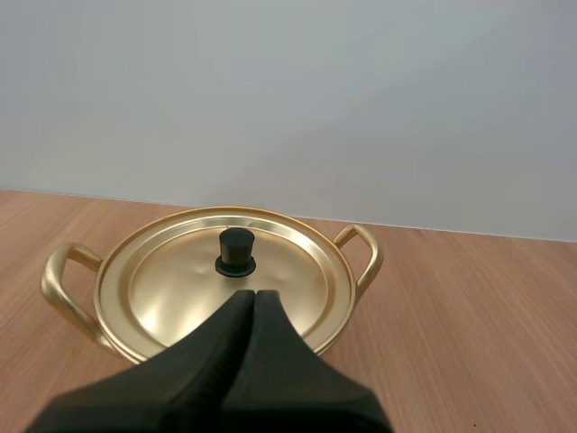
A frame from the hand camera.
<question>How far does the camera sit from the short black knob?</question>
<answer>21.3 cm.</answer>
<question>Checking: how far is the spot at <295, 194> from the spot at <396, 198>?</question>
<answer>12.7 cm.</answer>
<question>Distance of the spot at <26, 287> from the lens?</question>
<answer>29.3 cm.</answer>
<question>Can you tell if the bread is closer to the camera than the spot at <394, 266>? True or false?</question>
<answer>Bread not found.</answer>
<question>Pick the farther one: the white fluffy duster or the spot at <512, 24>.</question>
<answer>Not in this picture.</answer>
